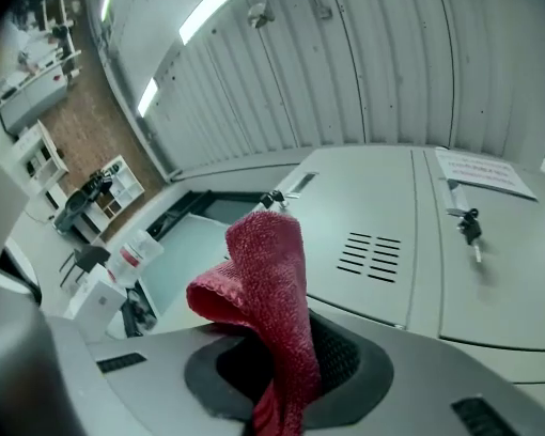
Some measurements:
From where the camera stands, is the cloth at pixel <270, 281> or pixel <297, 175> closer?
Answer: the cloth at pixel <270, 281>
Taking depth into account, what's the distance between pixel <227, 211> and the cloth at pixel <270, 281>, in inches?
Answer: roughly 96.8 in
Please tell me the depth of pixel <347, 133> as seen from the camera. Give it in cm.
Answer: roughly 128.7 cm
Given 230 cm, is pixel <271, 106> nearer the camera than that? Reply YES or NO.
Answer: YES
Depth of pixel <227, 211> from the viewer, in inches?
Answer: roughly 95.3 in
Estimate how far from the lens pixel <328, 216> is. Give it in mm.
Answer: roughly 241 mm
